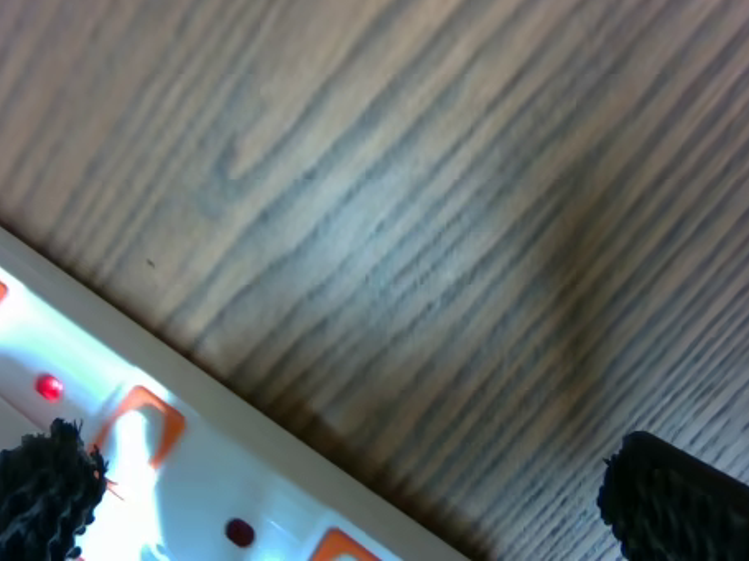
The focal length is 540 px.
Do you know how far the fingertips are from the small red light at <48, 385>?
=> 75 mm
